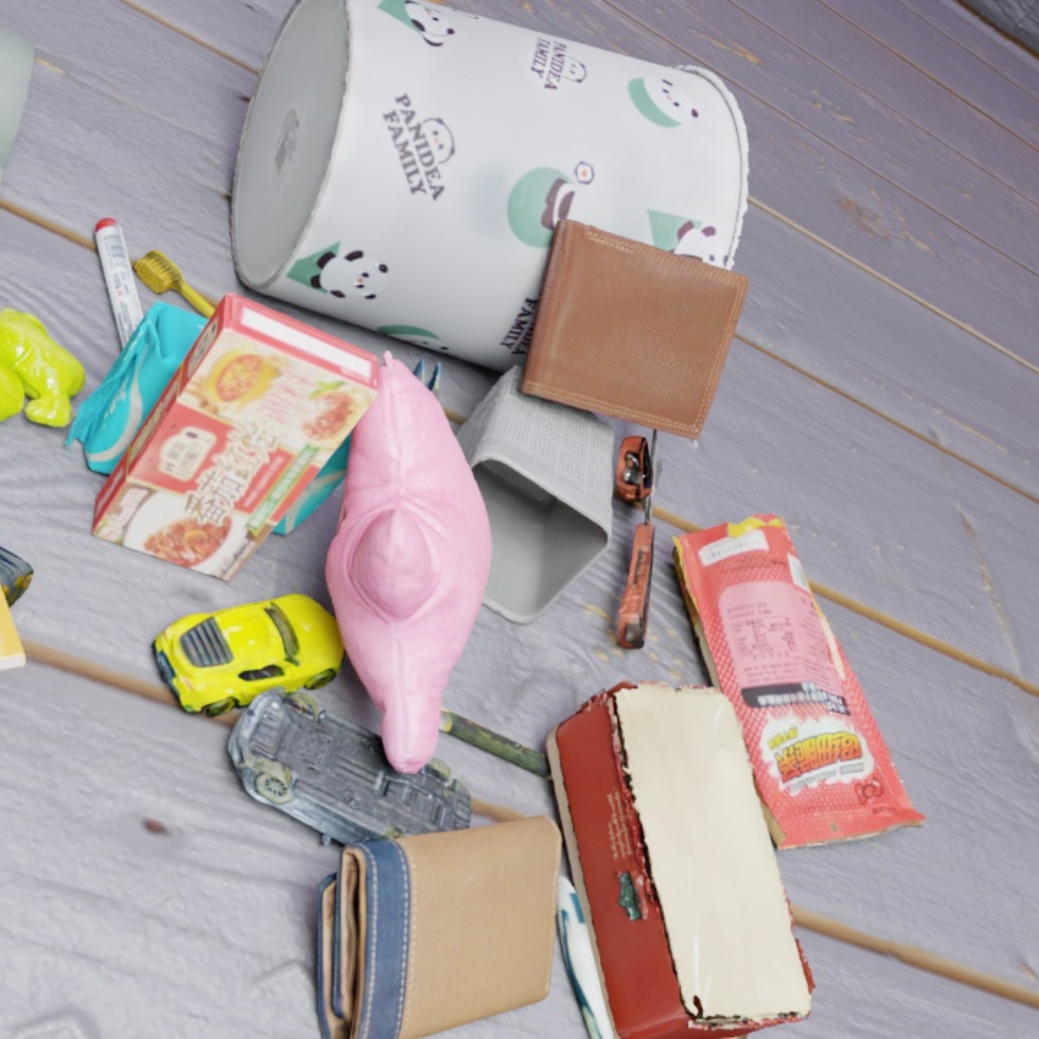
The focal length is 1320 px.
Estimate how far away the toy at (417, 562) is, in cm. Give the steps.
Endpoints: (386, 354), (409, 772)
Physical size ≈ 20.0 cm
Apparent size = √((409 − 386)² + (772 − 354)²) = 419 px
Depth = focal length × physical size ÷ apparent size = 1320 × 20.0 ÷ 419 = 63.0 cm
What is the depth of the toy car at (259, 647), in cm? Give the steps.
Endpoints: (159, 675), (338, 627)
Physical size ≈ 8.8 cm
Apparent size = √((338 − 159)² + (675 − 627)²) = 185 px
Depth = focal length × physical size ÷ apparent size = 1320 × 8.8 ÷ 185 = 62.8 cm
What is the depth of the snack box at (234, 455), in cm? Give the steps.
Endpoints: (309, 325), (157, 559)
Physical size ≈ 12.8 cm
Apparent size = √((309 − 157)² + (559 − 325)²) = 279 px
Depth = focal length × physical size ÷ apparent size = 1320 × 12.8 ÷ 279 = 60.6 cm
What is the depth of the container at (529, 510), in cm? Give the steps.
Endpoints: (516, 366), (553, 600)
Physical size ≈ 13.8 cm
Apparent size = √((553 − 516)² + (600 − 366)²) = 237 px
Depth = focal length × physical size ÷ apparent size = 1320 × 13.8 ÷ 237 = 76.9 cm
